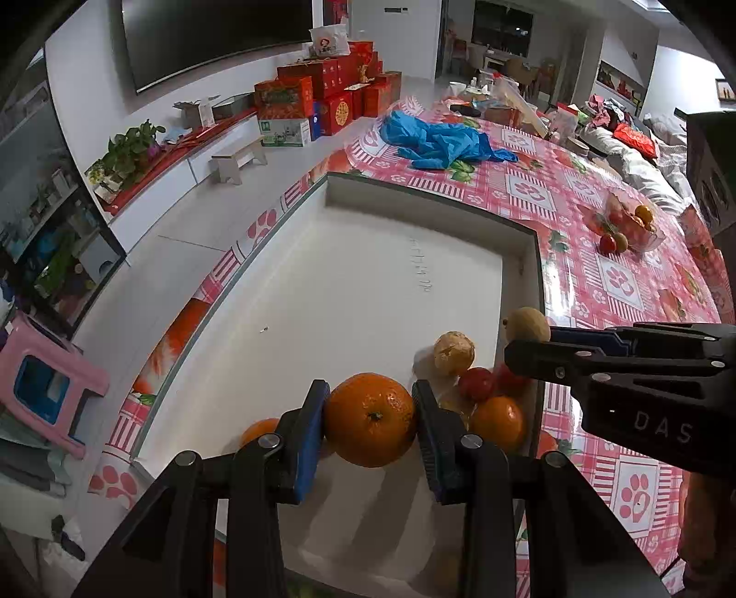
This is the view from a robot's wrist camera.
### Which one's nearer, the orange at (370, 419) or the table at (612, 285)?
The orange.

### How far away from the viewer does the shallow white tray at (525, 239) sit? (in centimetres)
23.0 centimetres.

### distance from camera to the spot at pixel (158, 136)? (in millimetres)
987 millimetres.

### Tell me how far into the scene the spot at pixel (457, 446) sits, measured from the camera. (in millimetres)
77 millimetres.

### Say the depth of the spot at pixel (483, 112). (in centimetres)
65.0 centimetres.

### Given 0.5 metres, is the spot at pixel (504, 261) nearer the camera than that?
Yes.

